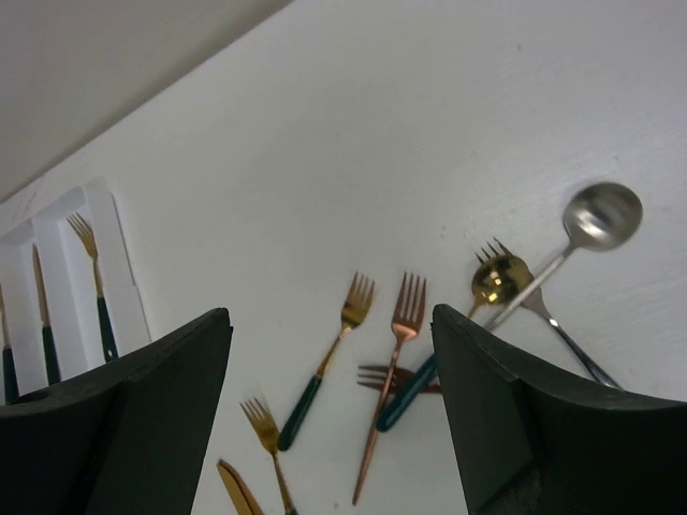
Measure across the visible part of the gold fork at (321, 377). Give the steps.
Real span ≈ 18.1 cm
Edge pixels: (287, 450), (368, 279)
Span in pixels = √((368 − 287)² + (450 − 279)²) = 189 px
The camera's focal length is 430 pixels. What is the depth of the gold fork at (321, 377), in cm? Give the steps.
Depth = focal length × real span / span in pixels = 430 × 18.1 / 189 = 41.2 cm
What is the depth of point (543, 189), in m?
0.340
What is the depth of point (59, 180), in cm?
55.9
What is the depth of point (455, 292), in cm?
36.0
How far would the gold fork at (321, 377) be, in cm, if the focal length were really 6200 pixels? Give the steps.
Depth = focal length × real span / span in pixels = 6200 × 18.1 / 189 = 593.8 cm
